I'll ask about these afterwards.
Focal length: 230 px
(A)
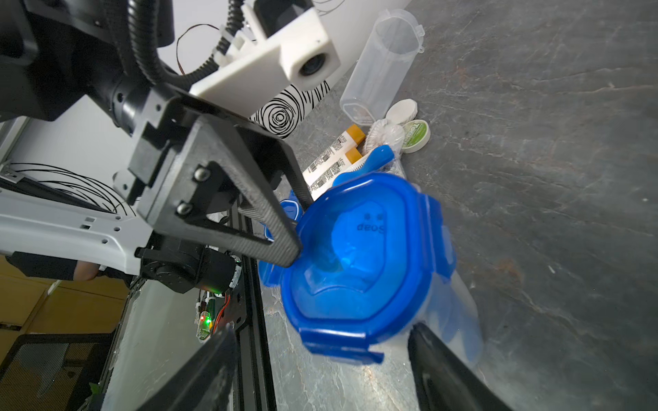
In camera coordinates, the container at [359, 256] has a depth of 108 millimetres.
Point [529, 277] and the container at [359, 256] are 161 millimetres apart.
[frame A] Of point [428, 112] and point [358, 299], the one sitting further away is point [428, 112].
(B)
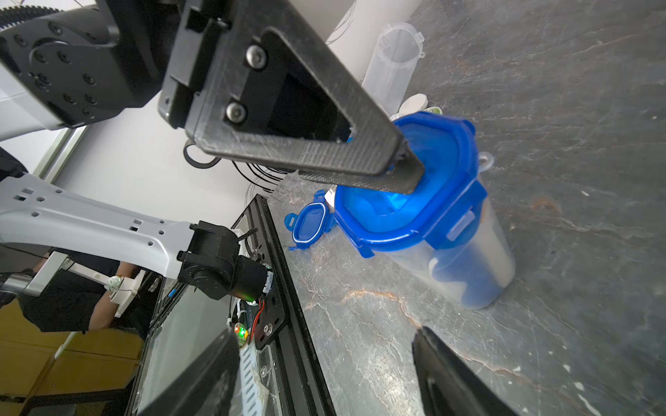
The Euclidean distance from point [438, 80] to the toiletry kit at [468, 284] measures 334 millimetres.
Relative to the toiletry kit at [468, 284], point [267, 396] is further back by 140 millimetres.
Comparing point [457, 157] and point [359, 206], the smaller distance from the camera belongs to point [457, 157].
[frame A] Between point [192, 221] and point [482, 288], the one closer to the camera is point [192, 221].
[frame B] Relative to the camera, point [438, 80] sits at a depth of 376 millimetres.
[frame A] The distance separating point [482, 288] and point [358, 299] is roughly 155 millimetres.
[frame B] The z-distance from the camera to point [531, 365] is 162 millimetres.
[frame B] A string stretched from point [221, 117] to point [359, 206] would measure 82 millimetres.
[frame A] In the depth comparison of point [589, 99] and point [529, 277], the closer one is point [529, 277].
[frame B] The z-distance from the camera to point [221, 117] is 94 millimetres.
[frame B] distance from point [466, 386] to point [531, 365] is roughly 155 millimetres
